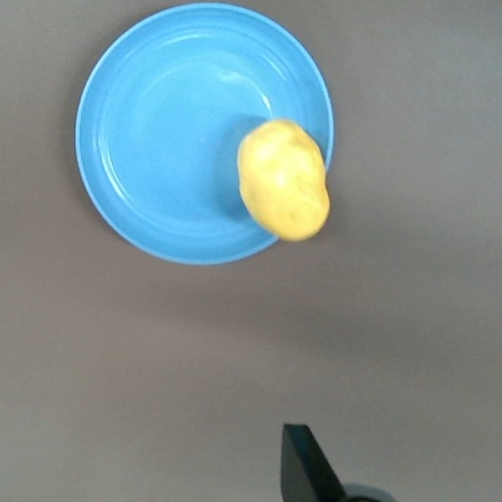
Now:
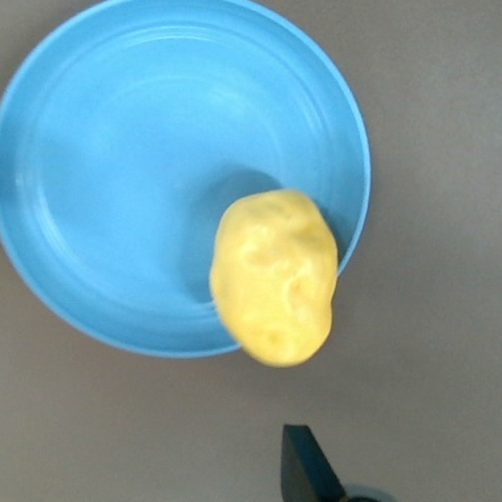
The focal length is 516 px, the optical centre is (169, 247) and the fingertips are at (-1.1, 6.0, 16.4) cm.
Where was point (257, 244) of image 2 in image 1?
[267, 156]
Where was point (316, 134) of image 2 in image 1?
[288, 82]
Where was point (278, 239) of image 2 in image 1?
[279, 148]
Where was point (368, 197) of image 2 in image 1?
[331, 111]
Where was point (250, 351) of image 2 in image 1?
[280, 232]
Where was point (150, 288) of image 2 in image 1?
[200, 218]
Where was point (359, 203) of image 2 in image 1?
[326, 116]
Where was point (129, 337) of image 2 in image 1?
[195, 255]
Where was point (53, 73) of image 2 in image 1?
[108, 78]
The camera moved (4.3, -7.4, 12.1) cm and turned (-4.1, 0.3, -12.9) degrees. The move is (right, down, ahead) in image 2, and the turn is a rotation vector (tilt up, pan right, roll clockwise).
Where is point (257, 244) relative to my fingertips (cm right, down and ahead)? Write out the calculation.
Same point in image 1: (267, 156)
Lens distortion: small
Corrected for the turn = (267, 156) rotated by (4.1, -0.3, 12.9) degrees = (288, 142)
Parallax in y = 142 − 244 = -102 px
Pixels from centre = 142 − 247 = -105 px
Depth = (focal length × move down − pixels from centre × move ahead) ÷ parallax = (516 × (-7.4) − (-105) × 12.1) ÷ (-102) = (-3818.4 − (-1270.5)) ÷ (-102) = -2547.9 ÷ (-102) = 25.0 cm
Right of the camera = (x − centre x) × depth ÷ focal length = (257 − 169) × 25.0 ÷ 516 = 4.3 cm
Down from the camera = (y − centre y) × depth ÷ focal length = (244 − 247) × 25.0 ÷ 516 = -0.1 cm
Offset = (right, down, depth) − fingertips = (4.3, -0.1, 25.0) − (-1.1, 6.0, 16.4) = (5.4, -6.1, 8.6) cm
Is that point where the fingertips would close? no
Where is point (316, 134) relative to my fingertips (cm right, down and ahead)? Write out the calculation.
Same point in image 1: (288, 82)
Lens distortion: small
Corrected for the turn = (288, 82) rotated by (4.1, -0.3, 12.9) degrees = (327, 72)
Parallax in y = 72 − 134 = -62 px
Pixels from centre = 72 − 247 = -175 px
Depth = (focal length × move down − pixels from centre × move ahead) ÷ parallax = (516 × (-7.4) − (-175) × 12.1) ÷ (-62) = (-3818.4 − (-2117.5)) ÷ (-62) = -1700.9 ÷ (-62) = 27.4 cm
Right of the camera = (x − centre x) × depth ÷ focal length = (316 − 169) × 27.4 ÷ 516 = 7.8 cm
Down from the camera = (y − centre y) × depth ÷ focal length = (134 − 247) × 27.4 ÷ 516 = -6.0 cm
Offset = (right, down, depth) − fingertips = (7.8, -6.0, 27.4) − (-1.1, 6.0, 16.4) = (8.9, -12.0, 11.0) cm
Is that point where the fingertips would close? no
